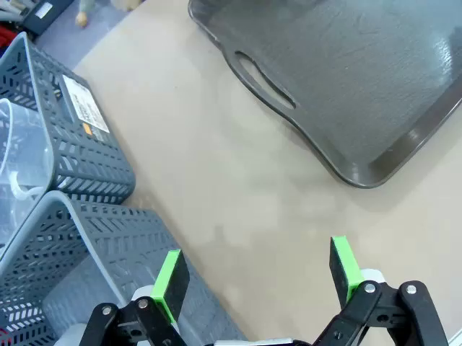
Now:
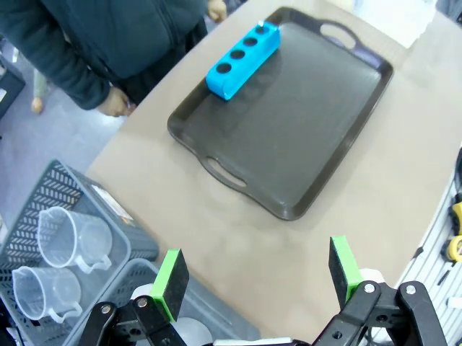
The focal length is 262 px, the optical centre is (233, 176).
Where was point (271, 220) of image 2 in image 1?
[323, 179]
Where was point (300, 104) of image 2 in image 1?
[396, 15]
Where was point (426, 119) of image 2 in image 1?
out of view
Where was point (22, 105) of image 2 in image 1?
[66, 20]
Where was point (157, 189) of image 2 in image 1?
[154, 93]
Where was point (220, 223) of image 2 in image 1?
[236, 163]
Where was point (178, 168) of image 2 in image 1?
[192, 66]
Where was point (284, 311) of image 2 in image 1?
[301, 330]
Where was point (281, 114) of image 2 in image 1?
[366, 19]
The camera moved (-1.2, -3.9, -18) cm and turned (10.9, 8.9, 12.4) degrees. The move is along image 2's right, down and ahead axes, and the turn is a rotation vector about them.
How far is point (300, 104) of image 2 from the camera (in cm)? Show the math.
Same point in image 1: (396, 15)
Lens distortion: too large to triangulate
Estimated depth ≈ 45.9 cm
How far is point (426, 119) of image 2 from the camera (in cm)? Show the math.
Same point in image 1: out of view, so can't triangulate
Estimated depth ≈ 42.7 cm
